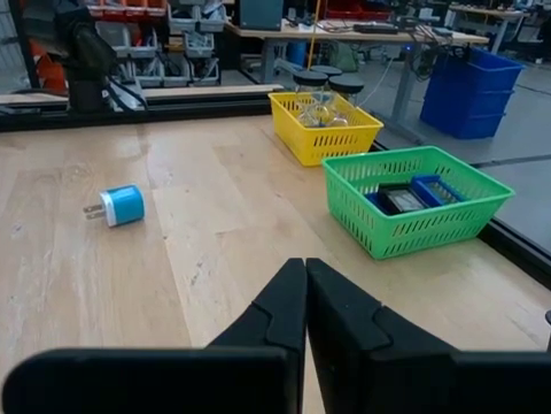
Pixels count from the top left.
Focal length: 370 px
the green tray @ (414, 197) further from lens than pixel (10, 55)
Answer:
nope
Estimate the true distance between the green tray @ (414, 197) and pixel (530, 281). Tell me briefly.
Answer:
12.4 centimeters
Which one is less deep in the scene, pixel (536, 347) or pixel (162, 183)? Tell me briefly.
Answer:
Pixel (536, 347), by the look of it.
Give the depth of pixel (52, 109) relative to the camera. Tell me briefly.
Answer:
55.0 centimeters from the camera.
How far from the camera would you say pixel (136, 48) is? Tell me briefly.
Answer:
Roughly 184.5 centimeters from the viewpoint.
If I'm looking through this camera, how far away is pixel (449, 32)? Tell me briefly.
Answer:
I'd estimate 244.9 centimeters.
